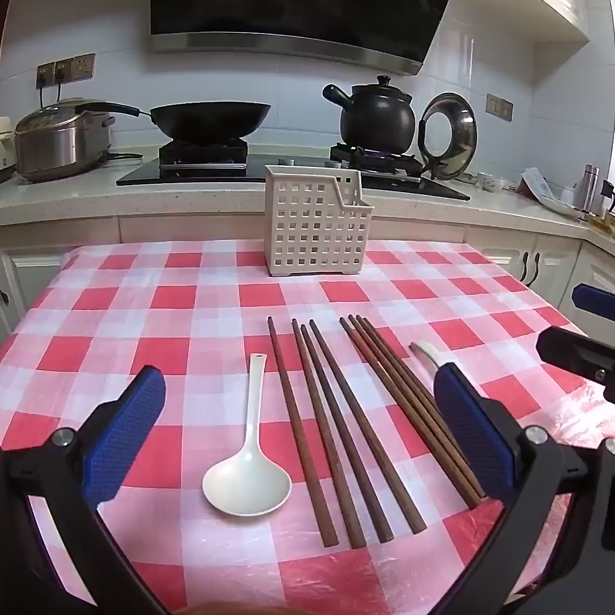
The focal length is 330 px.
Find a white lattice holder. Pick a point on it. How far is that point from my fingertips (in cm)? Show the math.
Where the fingertips would meet: pixel (299, 362), depth: about 13.1 cm
White lattice holder: pixel (317, 211), depth: about 43.5 cm
Ahead = object depth - fingertip depth = 43.5 - 13.1 = 30.4 cm
Right of the fingertips: about 2.4 cm
Down from the fingertips: about -12.3 cm
Straight-line distance = sqrt(ahead^2 + right^2 + down^2) = sqrt(30.4^2 + 2.4^2 + (-12.3)^2) = 32.9 cm
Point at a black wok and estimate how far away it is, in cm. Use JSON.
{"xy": [197, 121], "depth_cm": 63.7}
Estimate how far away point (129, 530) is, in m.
0.136
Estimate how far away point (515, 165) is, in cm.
126.8
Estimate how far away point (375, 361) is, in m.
0.309
